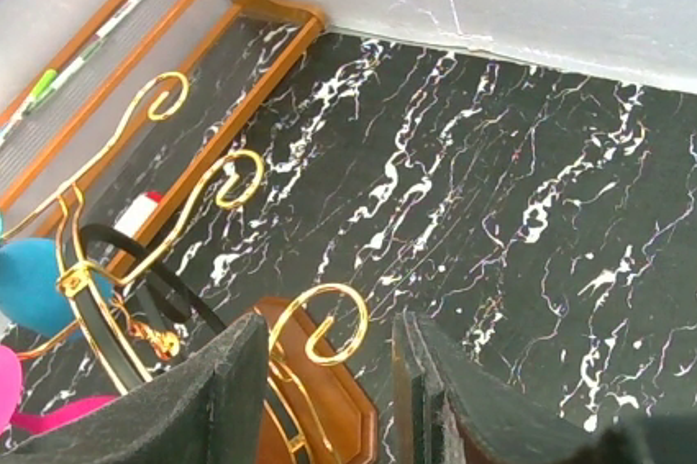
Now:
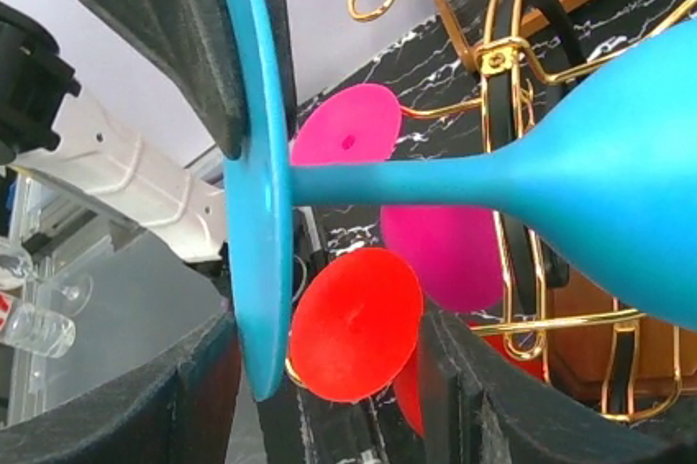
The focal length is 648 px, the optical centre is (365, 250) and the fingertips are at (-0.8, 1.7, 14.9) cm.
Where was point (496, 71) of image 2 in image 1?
[77, 290]
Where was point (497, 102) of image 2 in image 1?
[89, 314]
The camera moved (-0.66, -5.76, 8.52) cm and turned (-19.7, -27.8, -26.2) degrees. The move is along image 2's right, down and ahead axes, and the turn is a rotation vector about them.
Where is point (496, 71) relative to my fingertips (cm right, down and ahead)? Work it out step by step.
Match in image 1: (77, 290)
Lens distortion: small
Without the rotation = (77, 290) rotated by (19.7, 27.8, 26.2) degrees = (457, 12)
Shift in y = 12 − 71 = -59 px
Pixels from centre = 12 − 250 = -238 px
Depth = (focal length × move down − pixels from centre × move ahead) / shift = (648 × (-5.76) − (-238) × 8.52) / (-59) = (-3732.48 − (-2027.76)) / (-59) = -1704.72 / (-59) = 28.9 cm
Right of the camera = (x − centre x) × depth / focal length = (496 − 365) × 28.9 / 648 = 5.8 cm
Down from the camera = (y − centre y) × depth / focal length = (71 − 250) × 28.9 / 648 = -8.0 cm
From the fingertips = (right, down, depth) − fingertips = (5.8, -8.0, 28.9) − (-0.8, 1.7, 14.9) = (6.6, -9.7, 14.0) cm
Would the fingertips close on that exact spot? no
